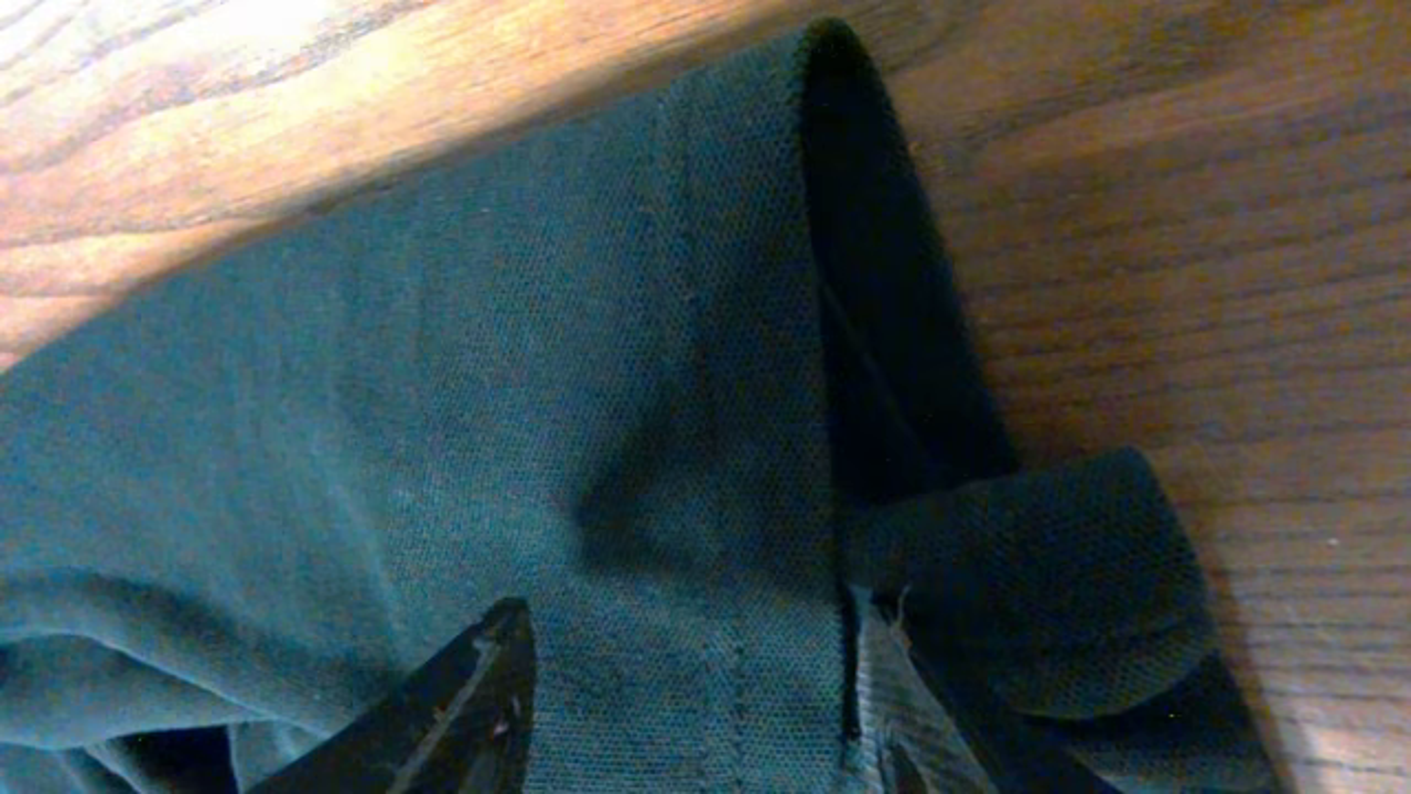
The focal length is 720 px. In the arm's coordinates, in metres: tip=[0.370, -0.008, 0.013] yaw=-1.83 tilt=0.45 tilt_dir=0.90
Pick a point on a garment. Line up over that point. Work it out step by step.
Garment: at (552, 384)
Where the gripper would land: (697, 656)
Error right in the image ≈ -0.023 m
Error up in the image ≈ 0.034 m
Image right, in the arm's axes = (cos(yaw), sin(yaw)) = (cos(-1.83), sin(-1.83)) = (-0.256, -0.967)
Image up, in the arm's axes = (-sin(yaw), cos(yaw)) = (0.967, -0.256)
Move = error right × image right + error up × image up = -0.023 × (-0.256, -0.967) + 0.034 × (0.967, -0.256) = (0.039, 0.014) m
Goal = tip + move = (0.370, -0.008) + (0.039, 0.014) = (0.409, 0.006) m
Distance to move = √(0.039² + 0.014²) = 0.041 m
Lined up before moving (within 0.02 m)? 0.041 ≥ 0.02, so no
